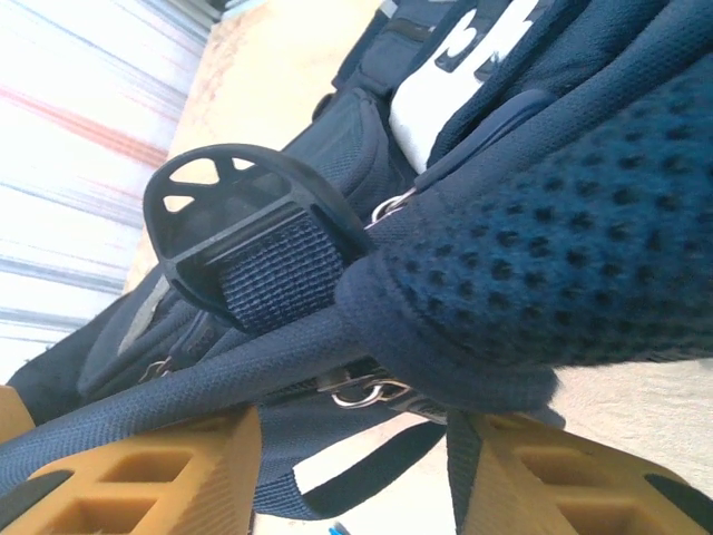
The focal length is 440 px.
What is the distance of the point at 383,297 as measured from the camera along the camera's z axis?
64 mm

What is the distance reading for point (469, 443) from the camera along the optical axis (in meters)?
0.081

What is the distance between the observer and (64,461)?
0.221 ft

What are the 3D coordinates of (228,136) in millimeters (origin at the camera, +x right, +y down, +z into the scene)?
(-160, -164, 561)

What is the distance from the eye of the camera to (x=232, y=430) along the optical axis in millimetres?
78

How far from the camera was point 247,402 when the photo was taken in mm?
87

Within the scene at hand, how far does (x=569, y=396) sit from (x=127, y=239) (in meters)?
0.695

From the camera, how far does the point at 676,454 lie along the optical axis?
192 mm

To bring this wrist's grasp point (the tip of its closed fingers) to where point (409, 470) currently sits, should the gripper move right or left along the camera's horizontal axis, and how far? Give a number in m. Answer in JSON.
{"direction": "right", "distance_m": 0.034}

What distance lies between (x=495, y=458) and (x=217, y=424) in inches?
1.91

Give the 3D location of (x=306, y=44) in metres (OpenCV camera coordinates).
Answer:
(-0.053, -0.249, 0.492)

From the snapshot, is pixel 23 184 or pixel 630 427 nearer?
pixel 630 427

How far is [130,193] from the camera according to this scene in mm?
705

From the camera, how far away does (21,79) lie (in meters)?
0.583

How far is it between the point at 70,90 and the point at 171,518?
2.428 ft

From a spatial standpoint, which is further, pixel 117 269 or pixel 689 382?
pixel 117 269

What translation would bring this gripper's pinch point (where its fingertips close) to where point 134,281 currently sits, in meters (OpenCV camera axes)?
(-0.329, -0.009, 0.558)

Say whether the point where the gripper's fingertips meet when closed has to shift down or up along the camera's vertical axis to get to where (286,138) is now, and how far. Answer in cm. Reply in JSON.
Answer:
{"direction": "up", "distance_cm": 16.9}

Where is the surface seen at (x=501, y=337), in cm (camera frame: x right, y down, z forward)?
(2.1, 1.0, 6.1)

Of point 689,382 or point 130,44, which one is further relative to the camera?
point 130,44

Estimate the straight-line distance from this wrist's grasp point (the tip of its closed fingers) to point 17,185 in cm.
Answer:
70.6

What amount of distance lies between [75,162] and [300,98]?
395 millimetres

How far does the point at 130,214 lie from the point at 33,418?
0.650m

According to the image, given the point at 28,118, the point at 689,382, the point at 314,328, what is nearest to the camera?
the point at 314,328

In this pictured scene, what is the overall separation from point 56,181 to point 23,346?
0.819ft

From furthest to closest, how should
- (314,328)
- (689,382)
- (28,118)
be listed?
(28,118) → (689,382) → (314,328)

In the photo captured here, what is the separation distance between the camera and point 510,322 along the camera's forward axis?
6.0 centimetres
